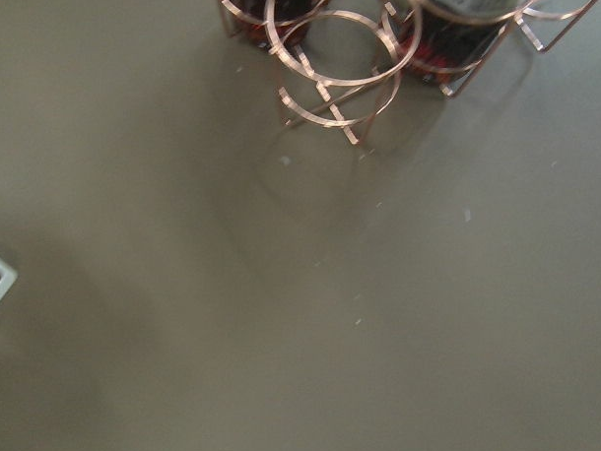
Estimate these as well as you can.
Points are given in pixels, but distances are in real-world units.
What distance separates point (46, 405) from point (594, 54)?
0.514 meters
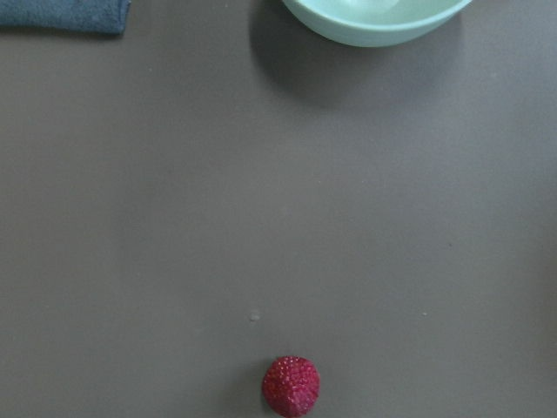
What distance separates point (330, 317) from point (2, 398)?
0.204 meters
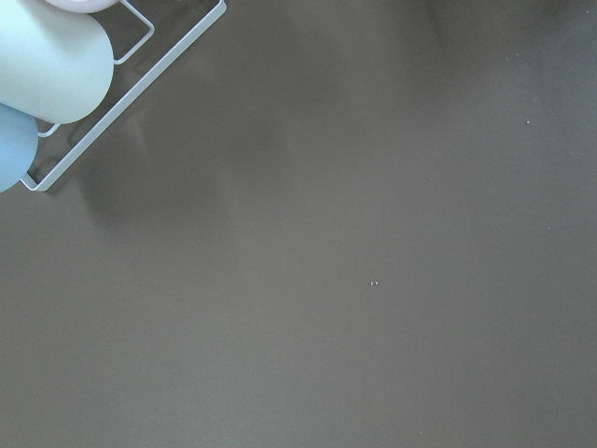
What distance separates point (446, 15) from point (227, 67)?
0.181 meters
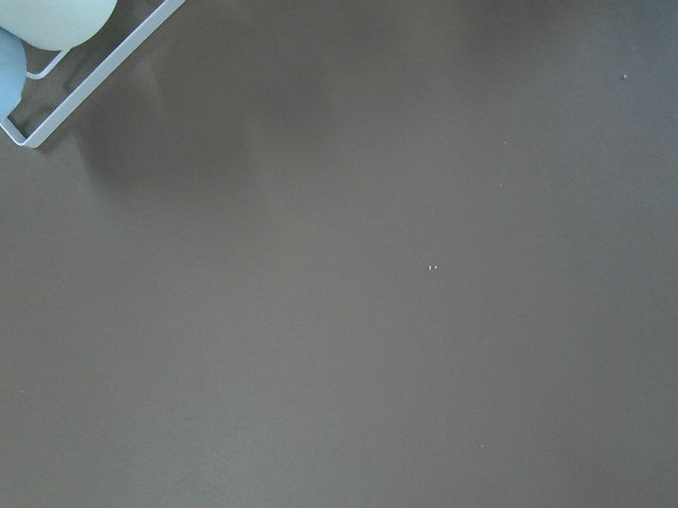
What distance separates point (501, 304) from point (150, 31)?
0.308 meters
